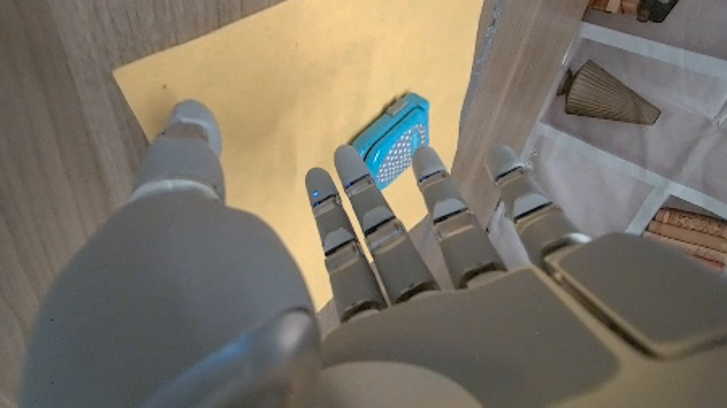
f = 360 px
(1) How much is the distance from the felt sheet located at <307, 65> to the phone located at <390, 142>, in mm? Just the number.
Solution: 95
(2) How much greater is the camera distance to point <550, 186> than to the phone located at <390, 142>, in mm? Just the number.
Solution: 360
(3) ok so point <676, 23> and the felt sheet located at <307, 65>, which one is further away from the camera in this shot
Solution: point <676, 23>
